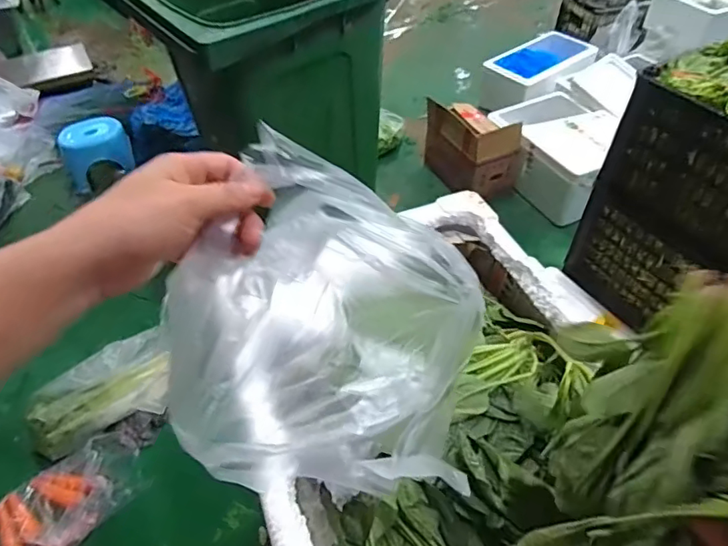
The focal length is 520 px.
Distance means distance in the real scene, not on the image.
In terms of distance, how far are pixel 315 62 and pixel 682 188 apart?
0.903 m

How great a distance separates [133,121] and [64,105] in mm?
469

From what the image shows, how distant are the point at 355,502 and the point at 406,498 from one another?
0.053 meters

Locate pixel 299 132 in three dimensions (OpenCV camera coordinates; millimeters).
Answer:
(-182, -394, 1463)

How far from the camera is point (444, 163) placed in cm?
216.1

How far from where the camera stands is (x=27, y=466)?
4.742 ft

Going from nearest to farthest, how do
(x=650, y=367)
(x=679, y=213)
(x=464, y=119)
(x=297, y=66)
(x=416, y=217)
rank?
(x=650, y=367), (x=416, y=217), (x=679, y=213), (x=297, y=66), (x=464, y=119)

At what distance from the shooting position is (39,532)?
1.290 m

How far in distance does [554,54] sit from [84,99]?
7.409 feet

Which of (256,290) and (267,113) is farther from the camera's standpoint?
(267,113)

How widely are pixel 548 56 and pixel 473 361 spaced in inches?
92.10

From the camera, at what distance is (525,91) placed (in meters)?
2.397

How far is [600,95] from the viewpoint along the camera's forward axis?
7.168ft

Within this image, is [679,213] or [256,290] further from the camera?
[679,213]

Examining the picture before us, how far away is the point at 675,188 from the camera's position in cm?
108.4

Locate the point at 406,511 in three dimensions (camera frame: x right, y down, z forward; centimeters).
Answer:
(4.3, 24.0, 52.8)

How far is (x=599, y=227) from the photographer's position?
1299mm

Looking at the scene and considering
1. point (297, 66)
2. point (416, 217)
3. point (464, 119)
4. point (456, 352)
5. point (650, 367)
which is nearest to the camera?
point (650, 367)

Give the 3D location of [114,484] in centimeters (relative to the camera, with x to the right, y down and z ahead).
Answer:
(-65.3, 55.4, 135.6)

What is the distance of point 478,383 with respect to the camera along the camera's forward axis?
2.002ft

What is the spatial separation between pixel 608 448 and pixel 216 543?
1208 millimetres

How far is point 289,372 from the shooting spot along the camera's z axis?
0.520m

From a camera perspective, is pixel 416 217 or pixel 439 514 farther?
pixel 416 217
